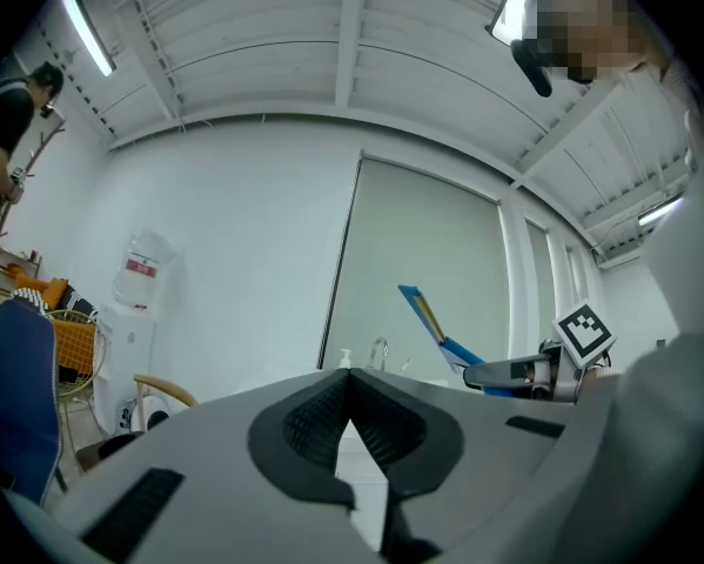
[request] Nearer to camera: the spot at column 463, row 263, or the spot at column 430, row 343?
[reply] spot at column 430, row 343
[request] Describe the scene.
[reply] A wide-angle view looks past a grey gripper with black jaws into a bright white room with a beamed ceiling and strip lights. Chairs and a person in dark clothing are on the left, and a large pale panel fills the middle of the back wall. On the right, another person is close to the camera, near a device with a black and white square marker and a blue object.
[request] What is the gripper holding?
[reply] Nothing that can be seen clearly
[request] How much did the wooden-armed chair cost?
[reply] I can't tell the chair's price from a photo.
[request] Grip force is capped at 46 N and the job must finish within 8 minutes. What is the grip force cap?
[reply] The grip force is capped at 46 N.
[request] Is the spot located at column 433, row 328 nearer the camera than the spot at column 297, row 205 is? True or false?
[reply] true
